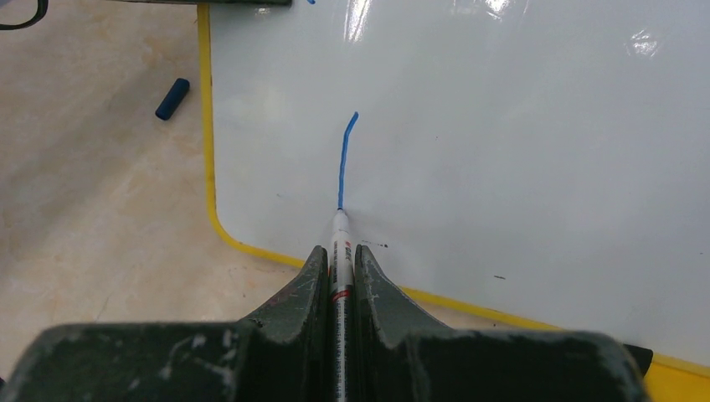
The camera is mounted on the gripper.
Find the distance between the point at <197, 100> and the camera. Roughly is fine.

approximately 32 cm

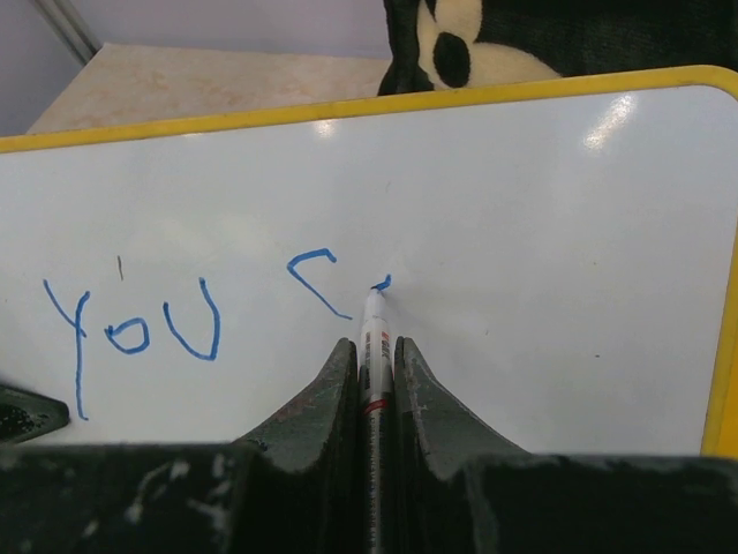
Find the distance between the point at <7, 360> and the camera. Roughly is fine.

approximately 25 cm

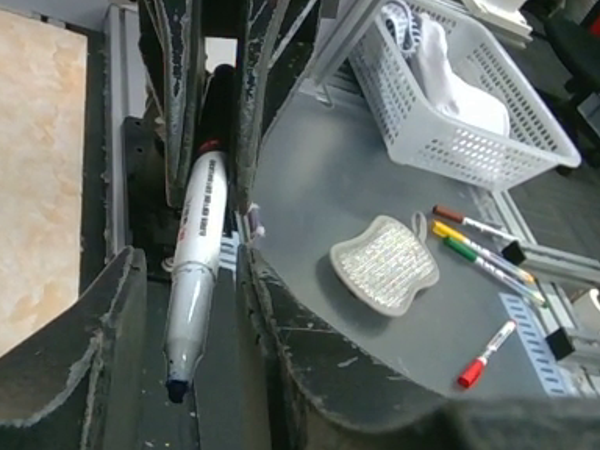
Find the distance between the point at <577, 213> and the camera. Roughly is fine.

approximately 330 cm

